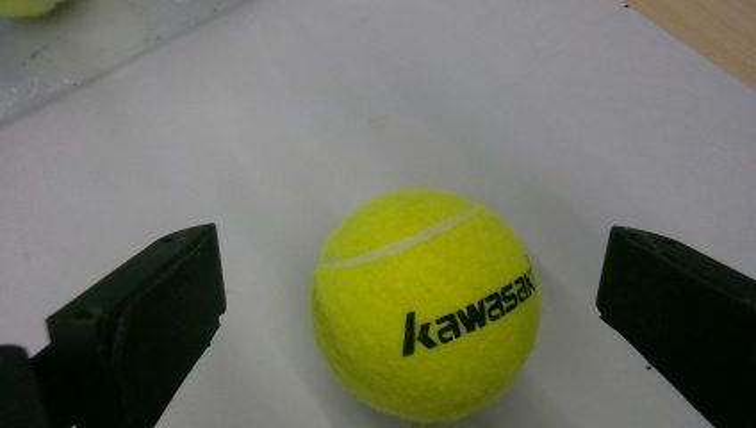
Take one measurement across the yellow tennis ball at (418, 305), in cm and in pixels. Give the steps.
Actual size ≈ 5.9 cm
Edges: (312, 305), (539, 305)
Size in pixels = 539 − 312 = 227 px
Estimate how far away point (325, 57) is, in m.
0.19
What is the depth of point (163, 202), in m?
0.17
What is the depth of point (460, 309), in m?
0.09
